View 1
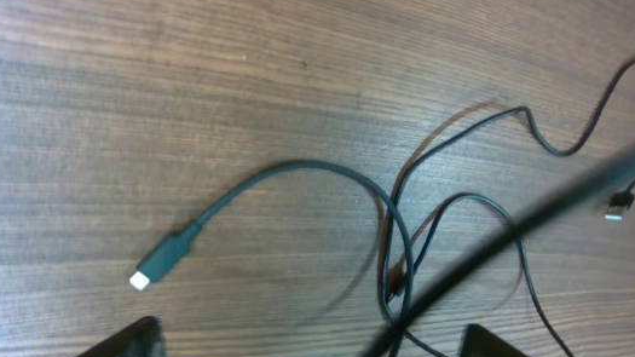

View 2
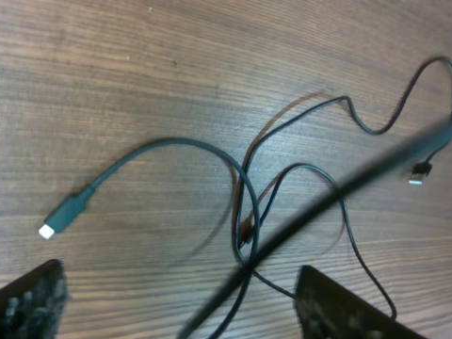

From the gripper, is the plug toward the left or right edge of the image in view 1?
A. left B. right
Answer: B. right
